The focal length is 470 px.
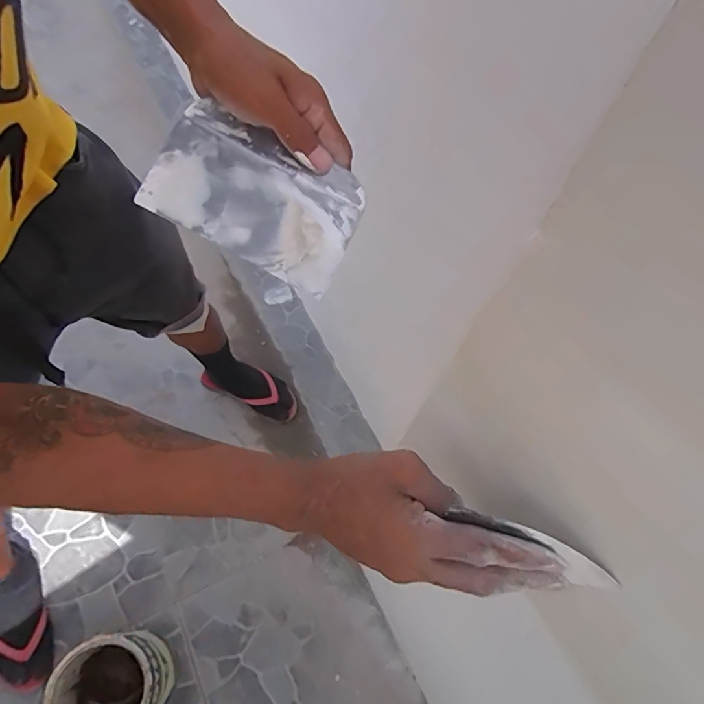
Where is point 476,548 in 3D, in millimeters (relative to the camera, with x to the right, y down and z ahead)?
(70, 110, 266)

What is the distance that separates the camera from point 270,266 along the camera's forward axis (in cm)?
33.5

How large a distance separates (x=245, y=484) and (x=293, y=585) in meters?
0.778

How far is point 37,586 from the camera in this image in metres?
0.890

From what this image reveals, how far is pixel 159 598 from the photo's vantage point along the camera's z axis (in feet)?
3.086

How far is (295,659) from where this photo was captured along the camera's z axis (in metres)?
0.913

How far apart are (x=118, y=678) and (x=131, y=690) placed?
1.14 inches

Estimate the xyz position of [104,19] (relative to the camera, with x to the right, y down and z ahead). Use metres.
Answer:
(-0.824, -1.109, 1.579)

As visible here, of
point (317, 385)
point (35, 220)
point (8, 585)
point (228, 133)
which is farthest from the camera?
point (317, 385)

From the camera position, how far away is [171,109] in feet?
5.052

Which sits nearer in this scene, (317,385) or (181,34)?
(181,34)

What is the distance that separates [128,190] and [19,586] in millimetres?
753

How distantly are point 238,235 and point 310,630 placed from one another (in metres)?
0.877

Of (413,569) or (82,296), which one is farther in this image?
(82,296)

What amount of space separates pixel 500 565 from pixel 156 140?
161.8 cm

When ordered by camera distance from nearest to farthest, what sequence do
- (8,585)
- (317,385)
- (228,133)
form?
1. (228,133)
2. (8,585)
3. (317,385)

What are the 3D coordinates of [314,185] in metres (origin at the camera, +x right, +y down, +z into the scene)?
(-0.027, -0.121, 0.342)

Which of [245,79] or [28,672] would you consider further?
[28,672]

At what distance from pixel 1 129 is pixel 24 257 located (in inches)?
9.44

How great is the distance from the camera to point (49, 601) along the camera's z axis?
0.923 meters

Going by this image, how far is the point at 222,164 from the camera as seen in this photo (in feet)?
1.091

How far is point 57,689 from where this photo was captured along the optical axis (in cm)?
74.6

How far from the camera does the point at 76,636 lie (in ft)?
2.948
